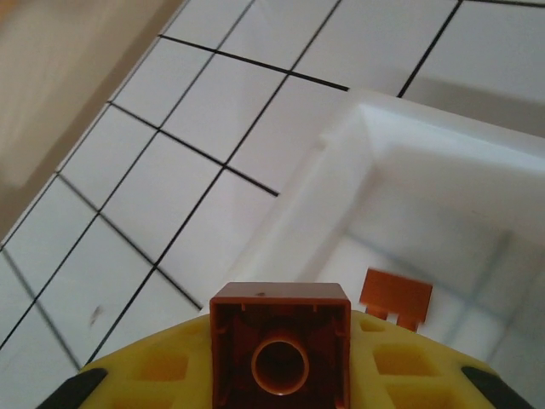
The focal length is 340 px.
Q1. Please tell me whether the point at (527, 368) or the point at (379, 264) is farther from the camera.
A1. the point at (379, 264)

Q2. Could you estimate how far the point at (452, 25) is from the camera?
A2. 24.7 cm

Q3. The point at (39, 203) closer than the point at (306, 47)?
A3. no

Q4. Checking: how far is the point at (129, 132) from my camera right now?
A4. 35.4 cm

